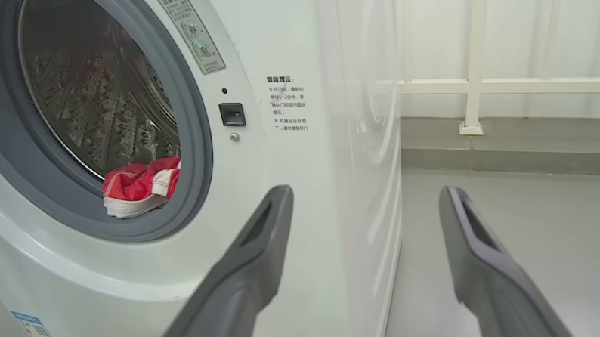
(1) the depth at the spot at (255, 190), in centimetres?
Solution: 38.0
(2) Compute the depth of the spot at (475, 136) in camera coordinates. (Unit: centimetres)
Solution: 103.6
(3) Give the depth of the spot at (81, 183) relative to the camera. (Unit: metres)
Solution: 0.557
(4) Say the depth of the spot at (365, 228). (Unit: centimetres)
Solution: 42.9
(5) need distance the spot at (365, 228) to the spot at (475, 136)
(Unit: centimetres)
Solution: 77.0
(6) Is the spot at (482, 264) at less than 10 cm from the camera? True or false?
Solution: true
